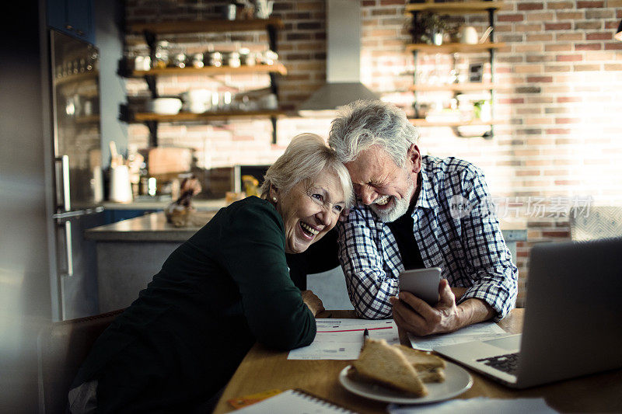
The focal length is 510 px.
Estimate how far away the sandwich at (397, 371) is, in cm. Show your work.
Edges: (360, 351), (444, 379)
Real size ≈ 14.5 cm
Size in the image = √((444 − 360)² + (379 − 351)²) = 89 px
Depth = focal length × real size ÷ size in the image = 510 × 14.5 ÷ 89 = 83.1 cm
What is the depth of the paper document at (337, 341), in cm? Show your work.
Edges: (287, 358), (396, 327)
Real size ≈ 26.4 cm
Size in the image = √((396 − 287)² + (358 − 327)²) = 113 px
Depth = focal length × real size ÷ size in the image = 510 × 26.4 ÷ 113 = 119.2 cm
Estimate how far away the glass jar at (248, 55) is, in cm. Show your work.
Edges: (247, 48), (247, 66)
Real size ≈ 15.2 cm
Size in the image = 66 − 48 = 18 px
Depth = focal length × real size ÷ size in the image = 510 × 15.2 ÷ 18 = 430.7 cm
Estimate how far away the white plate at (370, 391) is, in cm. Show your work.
Edges: (339, 383), (473, 379)
Real size ≈ 21.6 cm
Size in the image = √((473 − 339)² + (383 − 379)²) = 134 px
Depth = focal length × real size ÷ size in the image = 510 × 21.6 ÷ 134 = 82.2 cm
